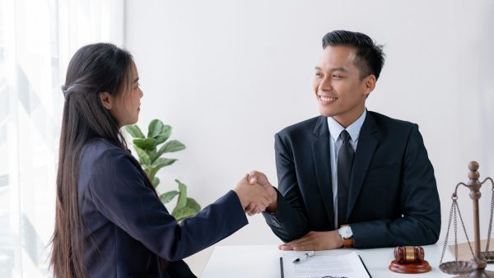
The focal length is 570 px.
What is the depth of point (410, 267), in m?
1.641
